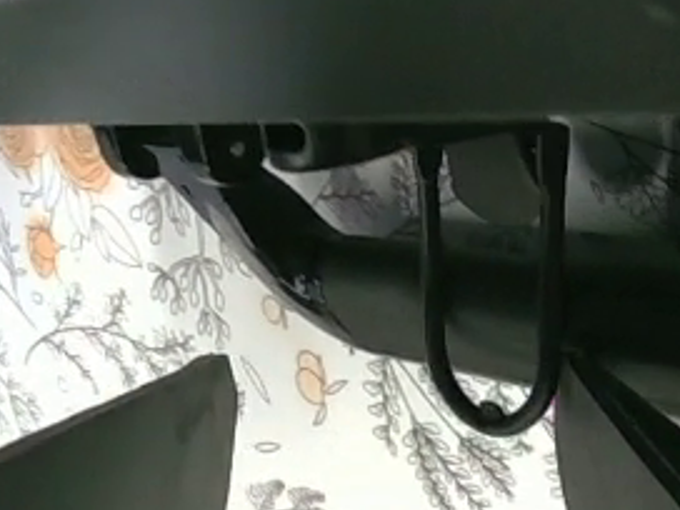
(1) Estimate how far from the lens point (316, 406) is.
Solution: 23.4 cm
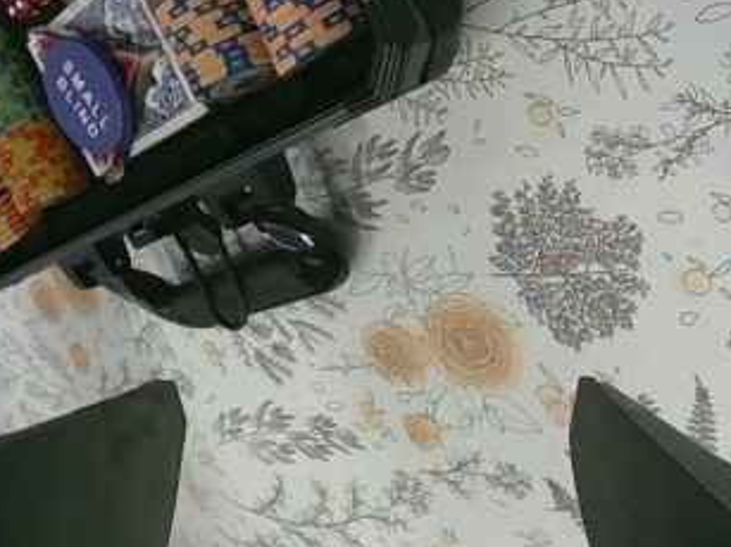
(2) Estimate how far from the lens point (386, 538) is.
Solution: 44.6 cm
